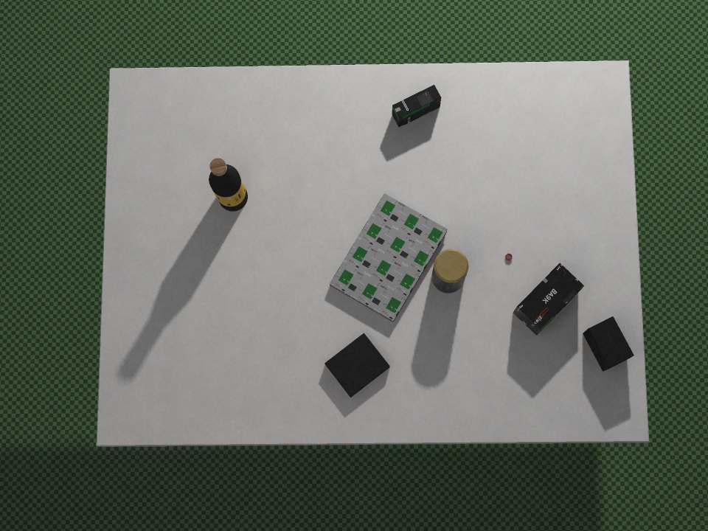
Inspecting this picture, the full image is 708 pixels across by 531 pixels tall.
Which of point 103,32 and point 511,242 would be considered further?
point 103,32

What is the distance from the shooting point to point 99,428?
2.377 meters

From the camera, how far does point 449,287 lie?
234.9cm

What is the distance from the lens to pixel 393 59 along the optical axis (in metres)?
3.385

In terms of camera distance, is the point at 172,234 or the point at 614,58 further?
the point at 614,58

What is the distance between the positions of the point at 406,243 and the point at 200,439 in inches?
22.07

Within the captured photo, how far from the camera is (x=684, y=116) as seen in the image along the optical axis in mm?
3331

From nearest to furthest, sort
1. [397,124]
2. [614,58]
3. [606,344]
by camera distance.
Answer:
[606,344] < [397,124] < [614,58]

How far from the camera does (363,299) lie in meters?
2.392

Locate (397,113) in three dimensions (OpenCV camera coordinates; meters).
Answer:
(0.086, -0.305, 2.421)

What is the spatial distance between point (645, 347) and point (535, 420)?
0.953 metres

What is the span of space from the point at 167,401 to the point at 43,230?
43.70 inches

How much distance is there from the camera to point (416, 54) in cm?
338.6

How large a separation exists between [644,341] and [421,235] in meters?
1.056

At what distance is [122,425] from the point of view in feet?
7.800

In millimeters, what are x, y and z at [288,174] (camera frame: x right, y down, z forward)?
(-133, -186, 2468)

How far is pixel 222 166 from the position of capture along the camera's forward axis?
223.5 cm

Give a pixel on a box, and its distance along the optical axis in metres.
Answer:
(608, 344), 2.313 metres
